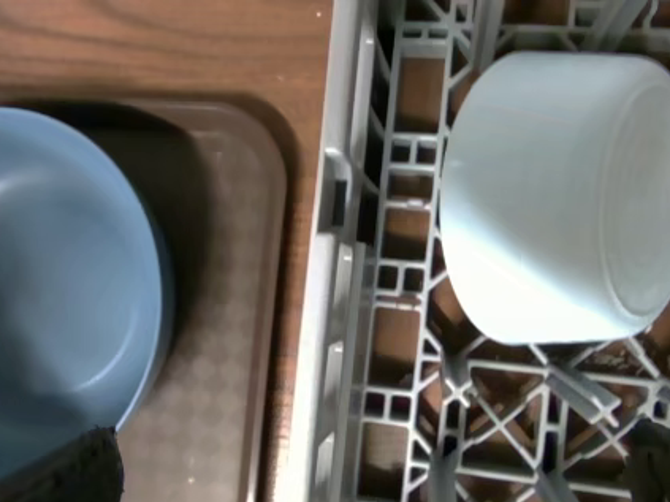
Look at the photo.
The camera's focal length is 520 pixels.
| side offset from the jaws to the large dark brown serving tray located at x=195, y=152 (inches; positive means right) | -4.0 |
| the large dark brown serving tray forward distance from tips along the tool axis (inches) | 9.2 |
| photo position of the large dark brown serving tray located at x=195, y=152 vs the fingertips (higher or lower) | higher |
